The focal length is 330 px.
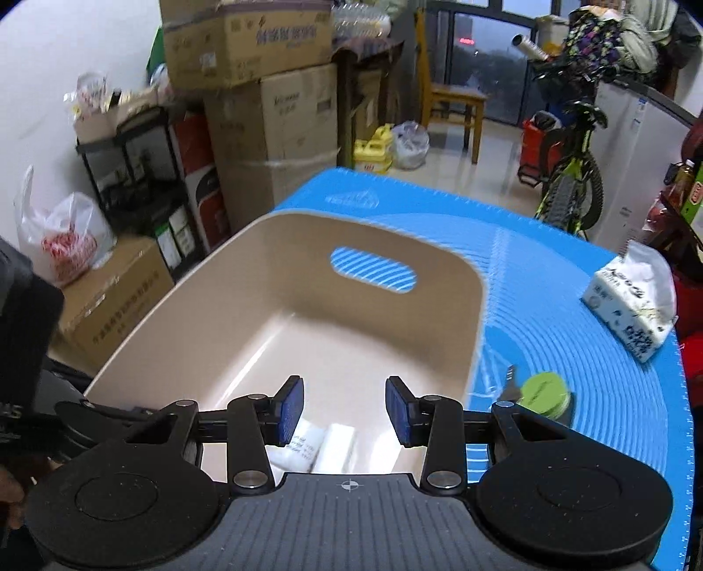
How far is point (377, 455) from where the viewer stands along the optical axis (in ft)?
0.818

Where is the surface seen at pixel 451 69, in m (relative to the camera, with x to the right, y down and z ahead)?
(0.882, -2.113, 2.236)

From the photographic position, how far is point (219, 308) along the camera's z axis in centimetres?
26.3

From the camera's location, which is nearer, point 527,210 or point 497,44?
point 527,210

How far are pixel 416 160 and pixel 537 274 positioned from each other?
141.2 cm

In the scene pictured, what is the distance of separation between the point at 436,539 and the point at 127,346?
214 millimetres

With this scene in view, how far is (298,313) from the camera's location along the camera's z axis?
13.63 inches

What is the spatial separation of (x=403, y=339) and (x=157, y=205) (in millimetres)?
934

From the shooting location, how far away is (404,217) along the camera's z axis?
489 mm

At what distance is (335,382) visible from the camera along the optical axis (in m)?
0.298

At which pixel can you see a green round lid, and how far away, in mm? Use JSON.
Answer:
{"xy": [545, 394], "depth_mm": 249}

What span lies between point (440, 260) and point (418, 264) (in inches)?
0.83

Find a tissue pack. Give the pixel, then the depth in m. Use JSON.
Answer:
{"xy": [633, 302], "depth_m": 0.297}

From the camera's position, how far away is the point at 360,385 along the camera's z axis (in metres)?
0.295

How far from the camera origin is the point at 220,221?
1134mm

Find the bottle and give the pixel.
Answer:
[295,445]

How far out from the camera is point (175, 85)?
0.665 meters

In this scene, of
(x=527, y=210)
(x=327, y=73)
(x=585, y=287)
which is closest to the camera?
(x=585, y=287)

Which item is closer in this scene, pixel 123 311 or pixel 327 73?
pixel 123 311

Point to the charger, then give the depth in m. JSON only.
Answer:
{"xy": [335, 447], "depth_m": 0.219}

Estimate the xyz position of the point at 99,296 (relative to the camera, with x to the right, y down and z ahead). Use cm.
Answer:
(-67.8, -3.3, 69.6)
